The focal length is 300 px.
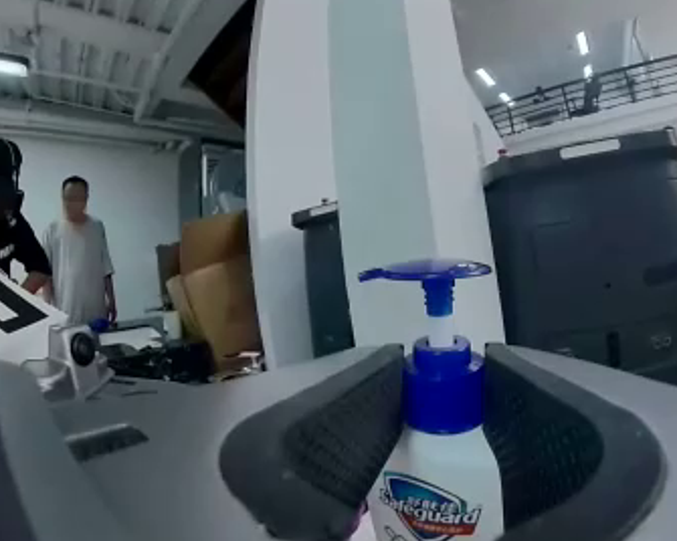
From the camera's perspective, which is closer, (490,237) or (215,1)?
(490,237)

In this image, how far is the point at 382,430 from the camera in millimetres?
111

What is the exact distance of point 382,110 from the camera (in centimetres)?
47.7

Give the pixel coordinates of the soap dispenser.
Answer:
(435, 511)

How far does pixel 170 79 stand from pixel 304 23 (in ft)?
5.11

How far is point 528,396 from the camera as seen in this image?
78 mm

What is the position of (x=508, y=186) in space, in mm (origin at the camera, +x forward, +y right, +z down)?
(592, 375, -180)

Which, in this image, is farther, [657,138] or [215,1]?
[215,1]

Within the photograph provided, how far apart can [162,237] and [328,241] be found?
3.26m

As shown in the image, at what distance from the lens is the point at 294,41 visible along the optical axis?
1340 millimetres

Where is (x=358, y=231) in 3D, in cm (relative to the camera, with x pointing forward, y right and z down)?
(55.9, 3.5, -7.0)

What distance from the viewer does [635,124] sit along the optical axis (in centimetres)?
280.1

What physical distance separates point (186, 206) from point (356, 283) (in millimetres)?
2042

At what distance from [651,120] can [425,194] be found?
211.80 inches

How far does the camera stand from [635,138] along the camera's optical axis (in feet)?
1.22

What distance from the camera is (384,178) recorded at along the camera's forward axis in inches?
19.51

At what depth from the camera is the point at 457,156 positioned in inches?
20.28

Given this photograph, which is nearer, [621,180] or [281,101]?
[621,180]
